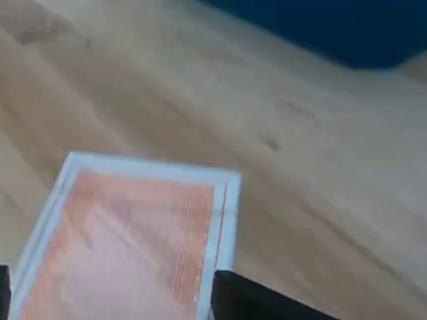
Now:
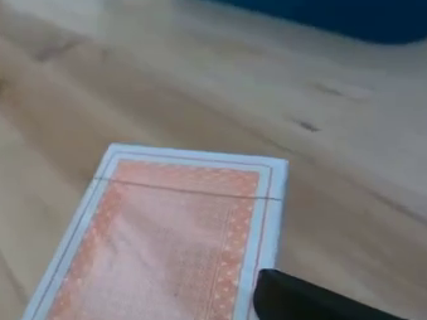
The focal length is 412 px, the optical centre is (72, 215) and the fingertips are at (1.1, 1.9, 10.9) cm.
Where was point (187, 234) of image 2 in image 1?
[148, 247]
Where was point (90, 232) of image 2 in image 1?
[53, 240]
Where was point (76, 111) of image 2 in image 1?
[53, 103]
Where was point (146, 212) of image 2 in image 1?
[109, 221]
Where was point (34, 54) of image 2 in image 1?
[17, 36]
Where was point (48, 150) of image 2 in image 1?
[21, 141]
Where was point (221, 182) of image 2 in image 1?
[180, 193]
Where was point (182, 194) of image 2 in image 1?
[143, 205]
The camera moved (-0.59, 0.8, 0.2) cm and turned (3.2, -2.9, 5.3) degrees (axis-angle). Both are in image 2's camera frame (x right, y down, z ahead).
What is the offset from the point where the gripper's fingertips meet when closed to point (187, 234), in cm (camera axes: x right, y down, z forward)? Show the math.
In image 1: (148, 247)
Lens distortion: small
With the camera's turn undone = (148, 247) rotated by (-3.2, 2.9, -5.3) degrees = (174, 262)
Disparity in y = 262 - 234 = 28 px
Pixels from centre = 262 - 215 = 47 px
Depth = (focal length * move down - pixels from centre * move ahead) / disparity = (412 * 0.8 - 47 * 0.2) / 28 = (329.6 - 9.4) / 28 = 320.2 / 28 = 11.4 cm
Right of the camera = (x - centre x) * depth / focal length = (187 - 72) * 11.4 / 412 = 3.2 cm
Down from the camera = (y - centre y) * depth / focal length = (234 - 215) * 11.4 / 412 = 0.5 cm
From the fingertips = (right, down, depth) - fingertips = (3.2, 0.5, 11.4) - (1.1, 1.9, 10.9) = (2.1, -1.4, 0.5) cm
Between the fingers? maybe
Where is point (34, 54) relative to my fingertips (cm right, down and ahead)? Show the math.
In image 1: (17, 36)
Lens distortion: small
With the camera's turn undone = (17, 36) rotated by (-3.2, 2.9, -5.3) degrees = (24, 68)
Disparity in y = 68 - 54 = 14 px
Pixels from centre = 68 - 215 = -147 px
Depth = (focal length * move down - pixels from centre * move ahead) / disparity = (412 * 0.8 - (-147) * 0.2) / 14 = (329.6 - (-29.4)) / 14 = 359 / 14 = 25.6 cm
Right of the camera = (x - centre x) * depth / focal length = (34 - 72) * 25.6 / 412 = -2.4 cm
Down from the camera = (y - centre y) * depth / focal length = (54 - 215) * 25.6 / 412 = -10.0 cm
From the fingertips = (right, down, depth) - fingertips = (-2.4, -10.0, 25.6) - (1.1, 1.9, 10.9) = (-3.5, -11.9, 14.7) cm
Between the fingers? no
